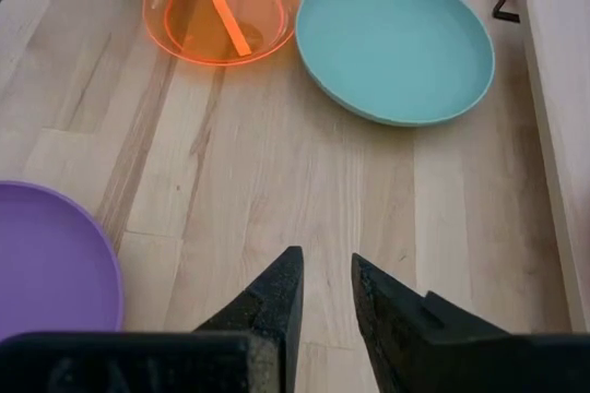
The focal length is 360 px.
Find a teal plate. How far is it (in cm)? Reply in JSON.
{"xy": [399, 55], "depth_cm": 36.3}
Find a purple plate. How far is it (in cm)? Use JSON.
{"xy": [30, 276], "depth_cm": 25.0}
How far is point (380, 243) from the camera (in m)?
0.291
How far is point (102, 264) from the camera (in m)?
0.250
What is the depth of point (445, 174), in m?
0.322
